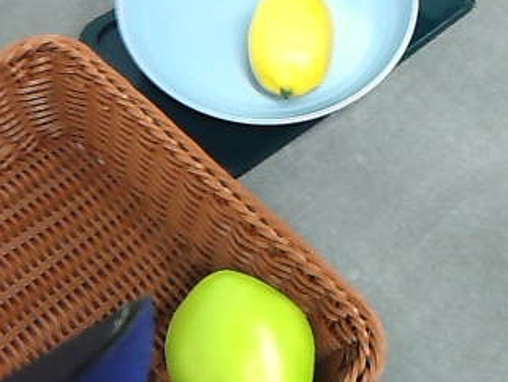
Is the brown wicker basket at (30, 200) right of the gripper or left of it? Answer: That's left.
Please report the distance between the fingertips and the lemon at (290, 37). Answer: About 35.9 cm from the lemon at (290, 37).
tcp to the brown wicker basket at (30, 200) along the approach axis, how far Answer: 29.6 cm along the approach axis.
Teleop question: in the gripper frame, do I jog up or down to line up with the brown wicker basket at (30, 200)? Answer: Go down.
